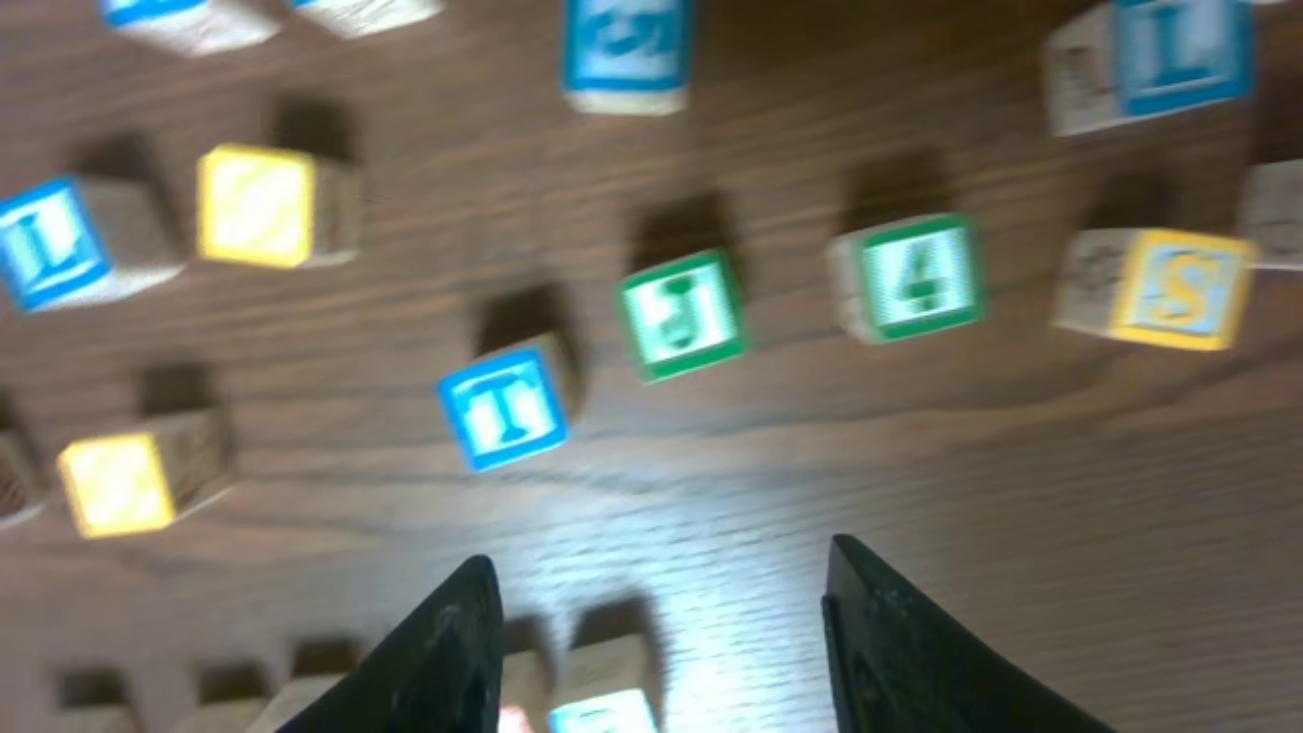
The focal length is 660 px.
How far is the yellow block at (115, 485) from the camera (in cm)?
20.9
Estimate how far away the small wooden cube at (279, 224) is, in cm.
18.5
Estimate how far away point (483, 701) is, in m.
0.09
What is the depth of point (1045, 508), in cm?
22.0
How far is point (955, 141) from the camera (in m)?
0.20
